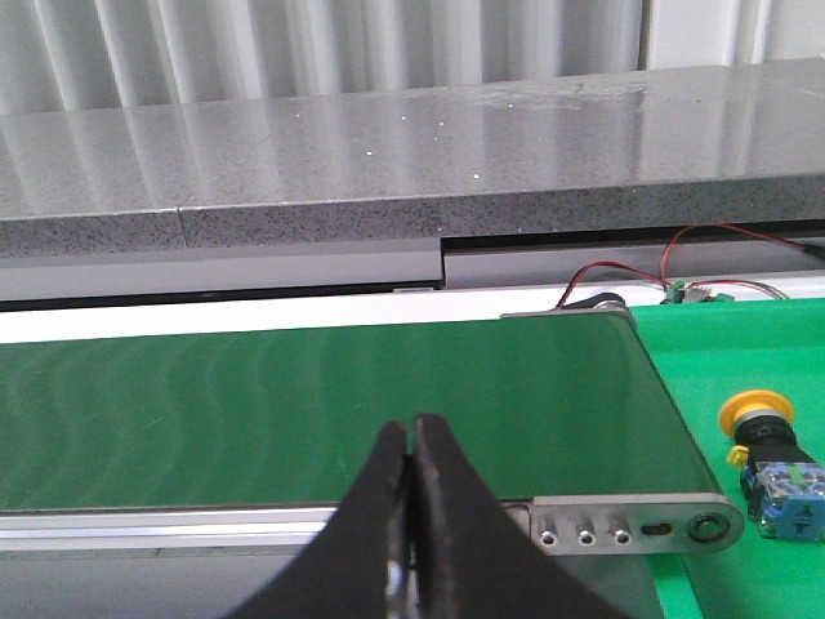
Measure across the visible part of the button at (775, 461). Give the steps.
Physical span ≈ 8.2 cm
Edges: (751, 390), (803, 541)
Apparent span = √((803 - 751)² + (541 - 390)²) = 160 px
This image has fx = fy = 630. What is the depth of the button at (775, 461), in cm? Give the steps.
Distance from the camera = focal length × physical span / apparent span = 630 × 8.2 / 160 = 32.3 cm
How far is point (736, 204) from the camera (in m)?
0.51
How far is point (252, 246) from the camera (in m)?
0.57
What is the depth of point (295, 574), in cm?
6.8
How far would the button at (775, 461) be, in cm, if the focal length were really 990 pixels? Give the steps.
Distance from the camera = focal length × physical span / apparent span = 990 × 8.2 / 160 = 50.7 cm
